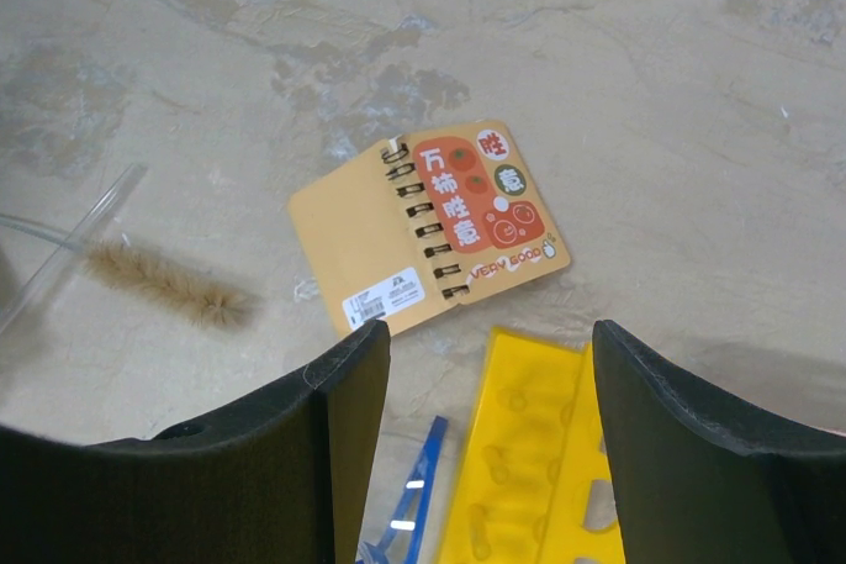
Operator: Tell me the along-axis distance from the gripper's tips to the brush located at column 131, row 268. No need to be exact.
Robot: 11 cm
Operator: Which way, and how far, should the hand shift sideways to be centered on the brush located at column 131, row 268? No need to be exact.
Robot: left: 21 cm
